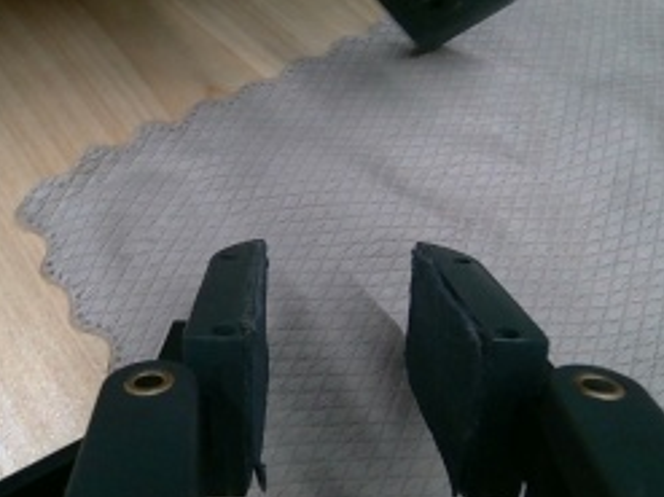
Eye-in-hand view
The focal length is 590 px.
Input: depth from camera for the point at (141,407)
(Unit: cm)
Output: 6.3
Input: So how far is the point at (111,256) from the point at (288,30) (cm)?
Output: 8.0
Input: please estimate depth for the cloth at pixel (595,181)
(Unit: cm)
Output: 13.9
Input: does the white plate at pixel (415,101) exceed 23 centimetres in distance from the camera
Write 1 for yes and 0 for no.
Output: Not in this picture
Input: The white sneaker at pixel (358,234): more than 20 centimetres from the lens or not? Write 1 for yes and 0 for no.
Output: Not in frame
